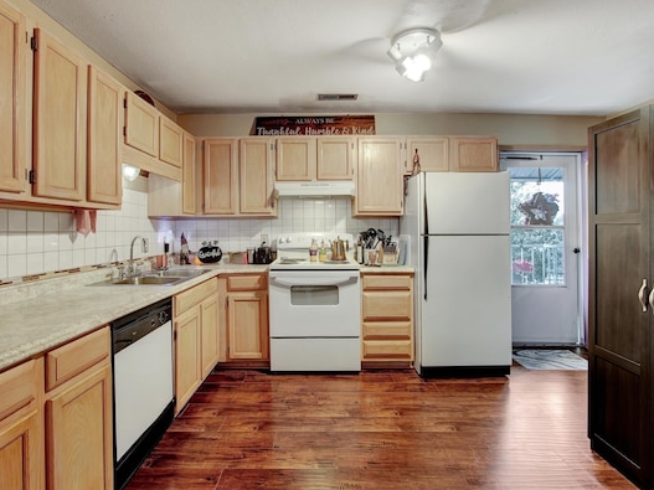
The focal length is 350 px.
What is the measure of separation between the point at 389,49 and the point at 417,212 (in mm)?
1297

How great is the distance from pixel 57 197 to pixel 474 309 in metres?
3.01

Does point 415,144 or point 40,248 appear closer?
point 40,248

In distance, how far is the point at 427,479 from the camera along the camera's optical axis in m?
1.81

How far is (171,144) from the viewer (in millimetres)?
2929

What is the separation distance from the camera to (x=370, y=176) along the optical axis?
3455 millimetres

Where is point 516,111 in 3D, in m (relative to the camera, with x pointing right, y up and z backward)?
(1.94, 1.38, -3.65)

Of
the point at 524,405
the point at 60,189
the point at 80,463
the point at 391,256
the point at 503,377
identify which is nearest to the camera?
the point at 80,463

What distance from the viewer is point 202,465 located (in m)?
1.89

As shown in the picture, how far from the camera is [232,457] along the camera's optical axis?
196 cm

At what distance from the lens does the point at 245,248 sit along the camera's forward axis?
3.74 metres

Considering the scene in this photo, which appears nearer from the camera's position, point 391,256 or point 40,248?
point 40,248

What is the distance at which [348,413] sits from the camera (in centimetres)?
244

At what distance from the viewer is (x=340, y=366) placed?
3100 millimetres

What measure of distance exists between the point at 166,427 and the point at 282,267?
4.71ft

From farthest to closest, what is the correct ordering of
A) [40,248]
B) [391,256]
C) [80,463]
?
[391,256] → [40,248] → [80,463]

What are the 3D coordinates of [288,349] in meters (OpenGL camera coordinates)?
(-0.34, -0.91, -3.09)

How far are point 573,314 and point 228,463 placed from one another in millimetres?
3864

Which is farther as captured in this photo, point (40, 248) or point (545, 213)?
point (545, 213)

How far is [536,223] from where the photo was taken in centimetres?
397

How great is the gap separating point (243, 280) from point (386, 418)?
1.63 m

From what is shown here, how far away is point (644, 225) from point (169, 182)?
10.8 ft

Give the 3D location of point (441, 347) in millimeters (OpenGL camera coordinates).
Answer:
(973, -880, -3052)
